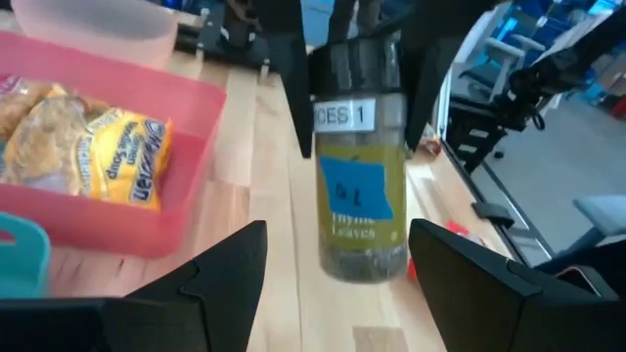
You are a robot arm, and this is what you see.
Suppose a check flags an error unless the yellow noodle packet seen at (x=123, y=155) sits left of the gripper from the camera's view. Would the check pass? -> Yes
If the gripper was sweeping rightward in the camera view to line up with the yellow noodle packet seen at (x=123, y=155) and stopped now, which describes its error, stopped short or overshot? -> Overshot
